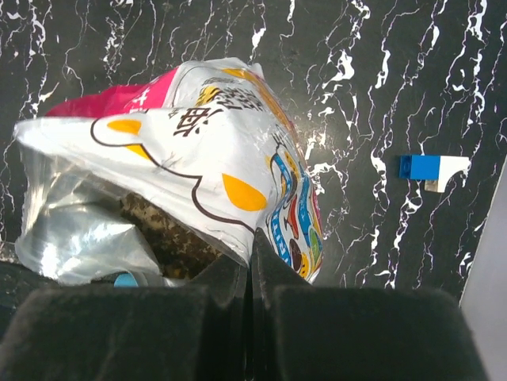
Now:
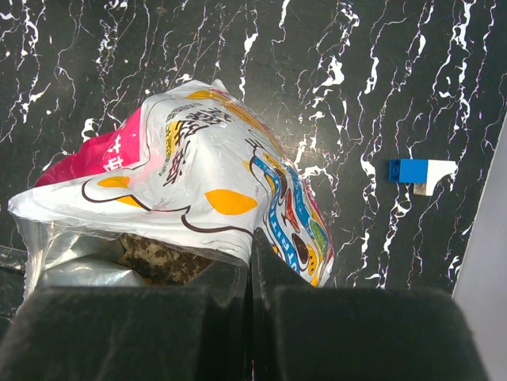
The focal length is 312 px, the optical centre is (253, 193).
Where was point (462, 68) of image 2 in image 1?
[477, 60]
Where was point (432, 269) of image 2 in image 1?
[443, 266]
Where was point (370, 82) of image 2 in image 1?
[381, 77]
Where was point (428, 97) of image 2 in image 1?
[441, 90]
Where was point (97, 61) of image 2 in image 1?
[105, 59]
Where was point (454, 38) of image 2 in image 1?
[469, 28]
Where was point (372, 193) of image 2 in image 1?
[382, 189]
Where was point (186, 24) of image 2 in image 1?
[193, 19]
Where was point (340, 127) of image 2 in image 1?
[350, 123]
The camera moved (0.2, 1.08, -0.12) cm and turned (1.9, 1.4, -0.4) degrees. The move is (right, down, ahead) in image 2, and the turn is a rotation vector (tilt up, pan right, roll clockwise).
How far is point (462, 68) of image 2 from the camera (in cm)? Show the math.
Same point in image 1: (477, 60)
Lens distortion: small
Corrected for the turn = (477, 60) rotated by (-1.9, -1.4, 0.4) degrees = (464, 76)
Disparity in y = 76 - 68 = 8 px, too small to triangulate
Depth by eye: about 44.1 cm
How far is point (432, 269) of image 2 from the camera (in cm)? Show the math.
Same point in image 1: (443, 266)
Lens distortion: small
Corrected for the turn = (443, 266) rotated by (-1.9, -1.4, 0.4) degrees = (434, 277)
Disparity in y = 277 - 269 = 8 px, too small to triangulate
Depth by eye: about 46.0 cm
